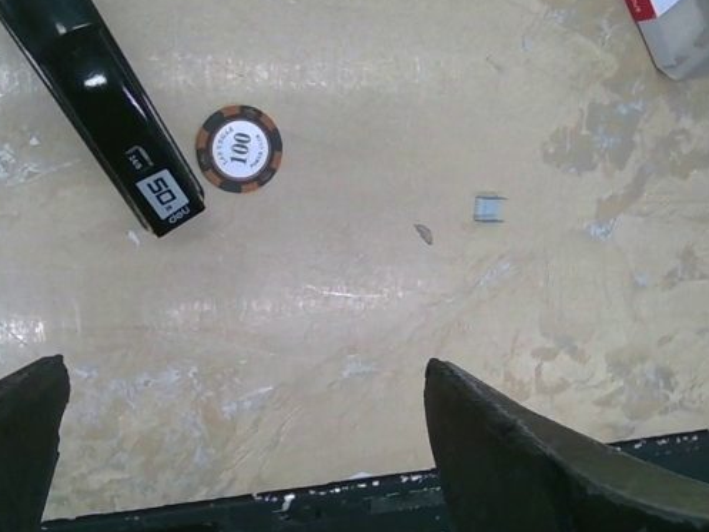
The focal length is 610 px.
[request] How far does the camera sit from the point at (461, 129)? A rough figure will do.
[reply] 32 cm.
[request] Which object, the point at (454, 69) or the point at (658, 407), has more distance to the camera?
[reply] The point at (658, 407).
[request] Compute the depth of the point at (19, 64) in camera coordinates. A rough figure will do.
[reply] 24 cm.
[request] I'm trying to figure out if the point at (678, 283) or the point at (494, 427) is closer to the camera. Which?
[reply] The point at (494, 427).
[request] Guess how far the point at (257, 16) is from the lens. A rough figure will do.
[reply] 27 cm.
